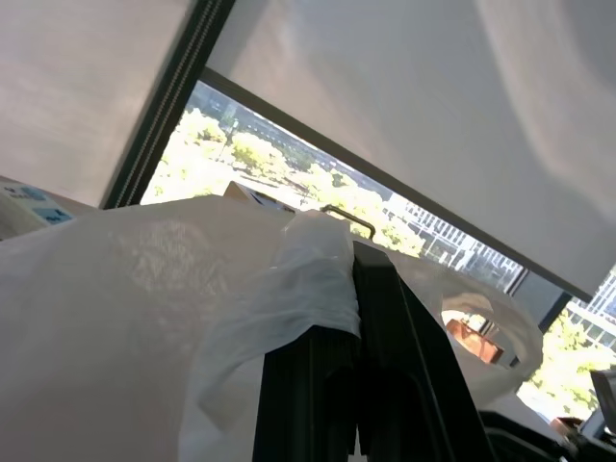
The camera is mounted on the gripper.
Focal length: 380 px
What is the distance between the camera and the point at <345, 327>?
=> 6.3 cm
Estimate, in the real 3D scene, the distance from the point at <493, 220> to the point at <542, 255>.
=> 21.4 cm
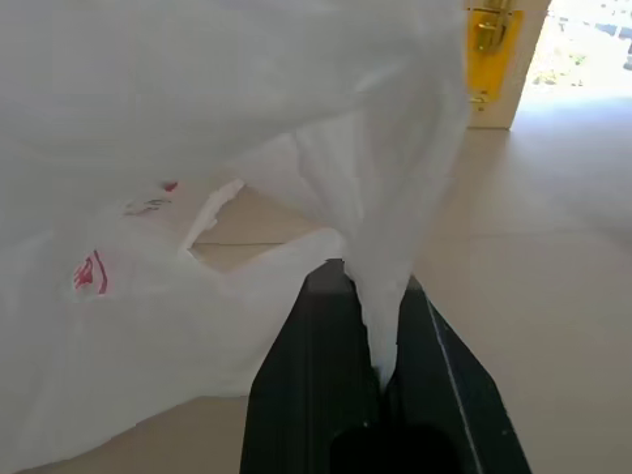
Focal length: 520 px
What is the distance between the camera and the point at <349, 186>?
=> 9.1 cm
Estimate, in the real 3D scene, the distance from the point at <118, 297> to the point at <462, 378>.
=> 13.9 cm
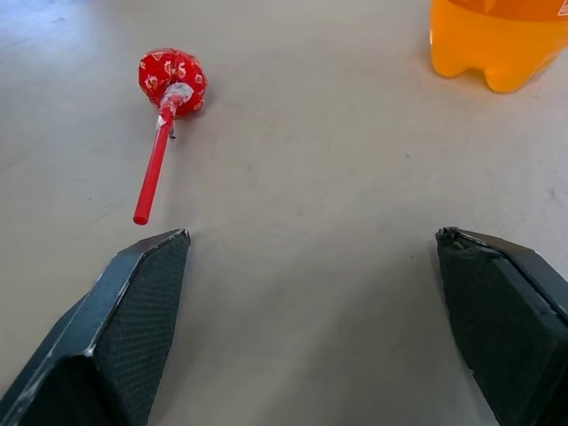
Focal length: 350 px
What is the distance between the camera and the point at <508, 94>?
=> 14.9 cm
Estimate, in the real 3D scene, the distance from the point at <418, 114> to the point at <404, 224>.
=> 5.9 cm
